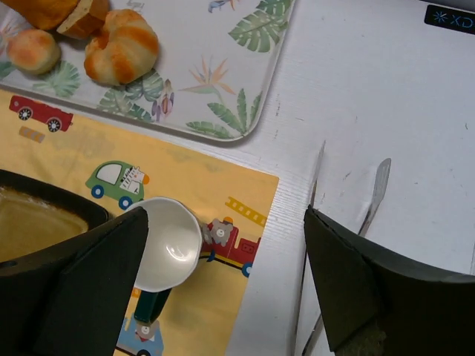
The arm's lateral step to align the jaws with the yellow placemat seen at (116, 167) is 0.16 metres to the left.
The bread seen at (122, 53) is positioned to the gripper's left.
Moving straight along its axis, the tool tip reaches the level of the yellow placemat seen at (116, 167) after 0.18 metres.
